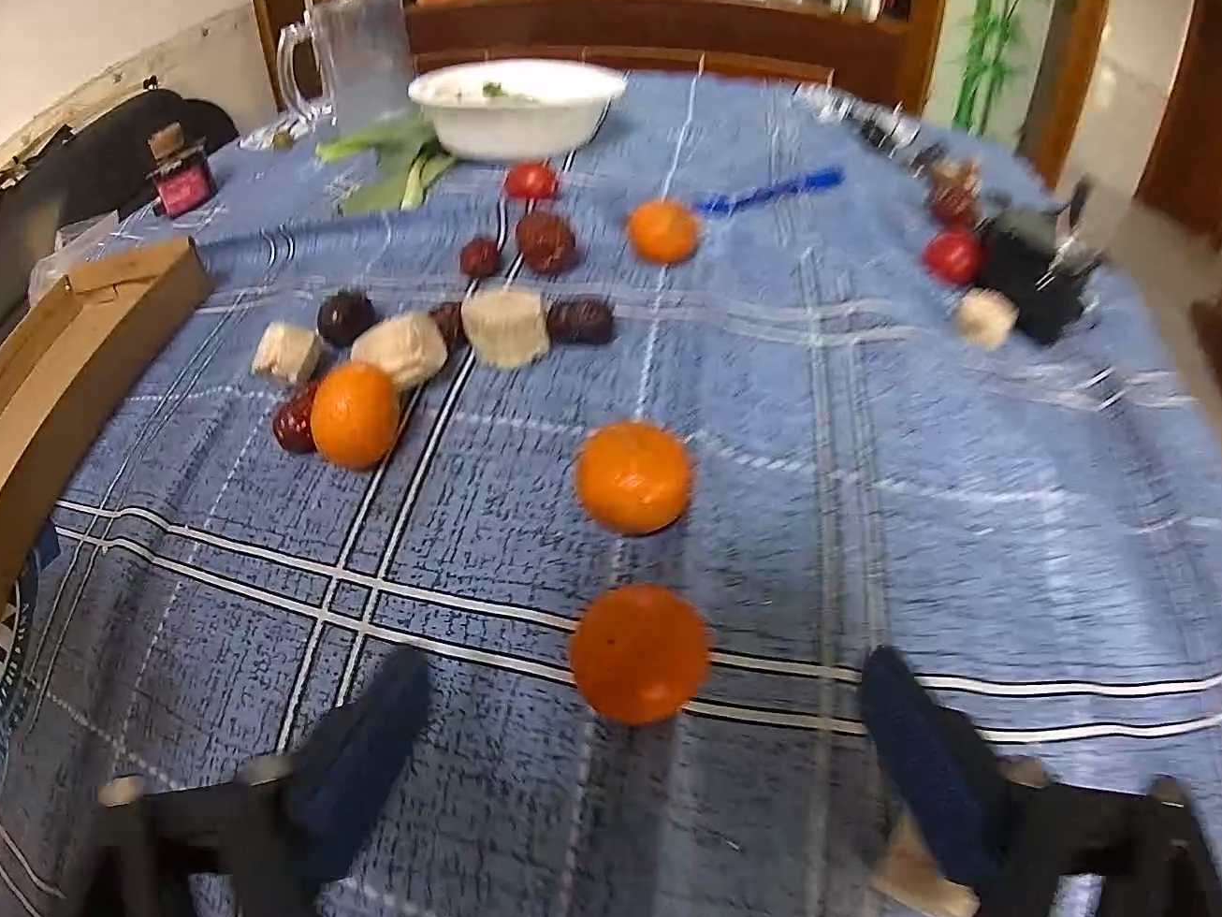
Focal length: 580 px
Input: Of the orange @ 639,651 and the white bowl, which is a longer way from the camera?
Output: the white bowl
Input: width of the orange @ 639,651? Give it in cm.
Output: 3.2 centimetres
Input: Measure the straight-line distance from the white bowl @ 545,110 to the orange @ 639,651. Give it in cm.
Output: 32.2 centimetres
